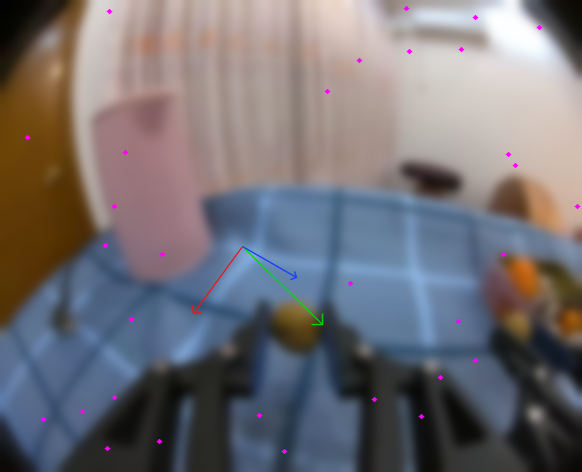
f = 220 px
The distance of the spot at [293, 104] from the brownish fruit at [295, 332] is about 130.5 cm.
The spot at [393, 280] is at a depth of 23.2 cm.
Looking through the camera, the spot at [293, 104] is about 107.6 cm away.
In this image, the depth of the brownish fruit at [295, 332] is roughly 10.2 cm.
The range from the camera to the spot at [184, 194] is 24.2 cm.
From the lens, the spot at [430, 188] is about 168.0 cm away.
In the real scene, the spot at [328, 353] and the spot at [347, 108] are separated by 170.6 cm, point to point.
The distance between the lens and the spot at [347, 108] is 135.8 cm.
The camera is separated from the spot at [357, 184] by 183.5 cm.
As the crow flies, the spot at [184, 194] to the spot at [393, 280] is 26.3 cm.
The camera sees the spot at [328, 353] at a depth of 8.7 cm.
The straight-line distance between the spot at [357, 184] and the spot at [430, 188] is 68.2 cm.
